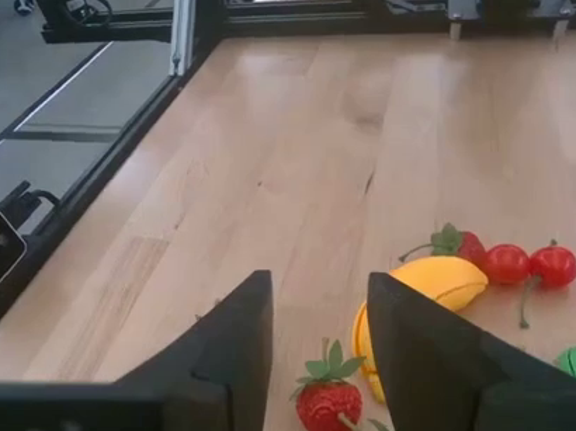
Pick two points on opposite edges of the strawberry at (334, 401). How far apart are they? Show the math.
Real span ≈ 3.4 cm
Edges: (298, 382), (360, 415)
Apparent span = √((360 - 298)² + (415 - 382)²) = 70 px
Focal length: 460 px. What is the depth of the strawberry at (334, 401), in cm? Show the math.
Distance = focal length × real span / apparent span = 460 × 3.4 / 70 = 22.3 cm
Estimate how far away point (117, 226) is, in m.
0.375
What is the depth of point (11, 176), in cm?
199.4
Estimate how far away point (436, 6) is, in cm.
55.0
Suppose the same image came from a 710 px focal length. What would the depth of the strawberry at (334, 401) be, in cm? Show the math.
Distance = focal length × real span / apparent span = 710 × 3.4 / 70 = 34.5 cm
